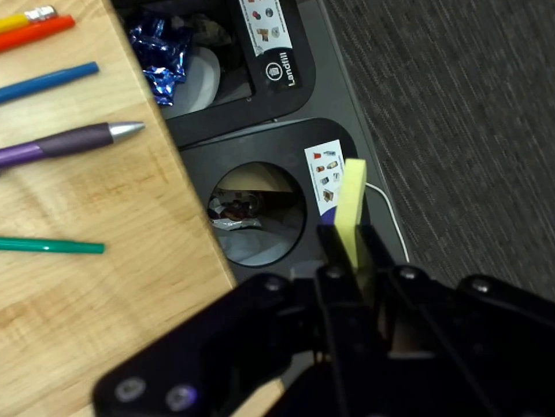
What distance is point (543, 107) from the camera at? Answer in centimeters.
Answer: 170.3 cm.
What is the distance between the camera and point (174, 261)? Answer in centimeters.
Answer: 27.3 cm.
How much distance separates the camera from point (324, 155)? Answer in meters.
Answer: 0.816 m.
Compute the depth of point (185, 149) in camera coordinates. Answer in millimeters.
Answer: 715 mm.
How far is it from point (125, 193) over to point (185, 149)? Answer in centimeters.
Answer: 46.8 cm.
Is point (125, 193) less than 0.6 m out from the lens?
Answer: Yes.
